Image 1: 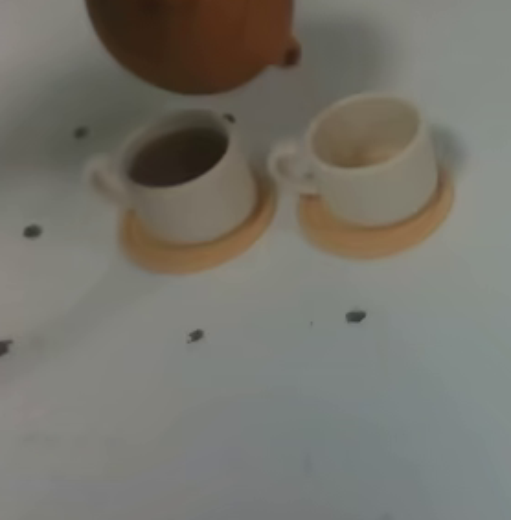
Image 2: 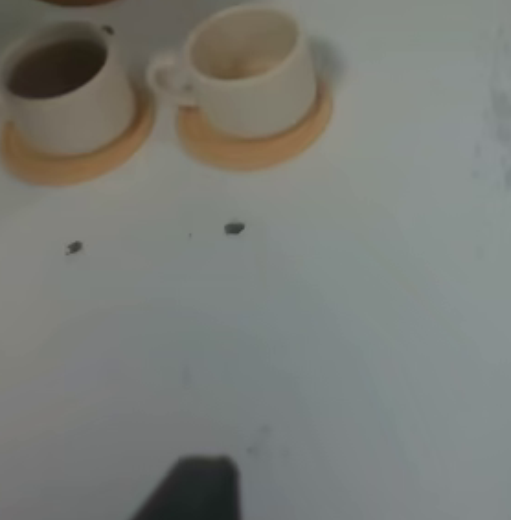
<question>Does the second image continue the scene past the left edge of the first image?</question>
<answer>no</answer>
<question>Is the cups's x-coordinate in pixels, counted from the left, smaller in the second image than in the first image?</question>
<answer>yes</answer>
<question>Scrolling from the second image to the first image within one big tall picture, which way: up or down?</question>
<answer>up</answer>
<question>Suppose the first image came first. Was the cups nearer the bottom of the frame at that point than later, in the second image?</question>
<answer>yes</answer>
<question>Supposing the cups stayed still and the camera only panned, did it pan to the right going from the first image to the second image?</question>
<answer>yes</answer>
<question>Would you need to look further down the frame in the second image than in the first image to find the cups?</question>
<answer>no</answer>
